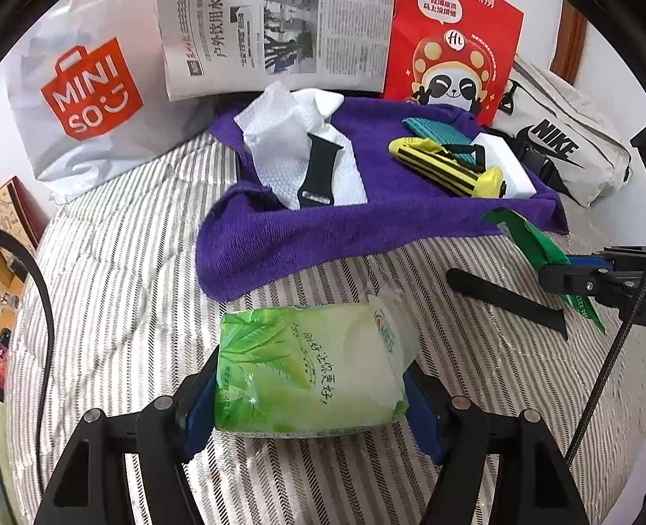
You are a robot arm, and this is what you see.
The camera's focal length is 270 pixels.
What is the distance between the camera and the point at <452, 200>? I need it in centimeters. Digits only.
17.1
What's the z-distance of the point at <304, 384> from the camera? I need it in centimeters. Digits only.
8.4
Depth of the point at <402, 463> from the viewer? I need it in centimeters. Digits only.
10.1
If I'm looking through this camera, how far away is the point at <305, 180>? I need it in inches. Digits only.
7.6
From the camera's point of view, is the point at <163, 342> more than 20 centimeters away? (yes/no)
no
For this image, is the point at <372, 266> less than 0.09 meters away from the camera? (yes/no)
no
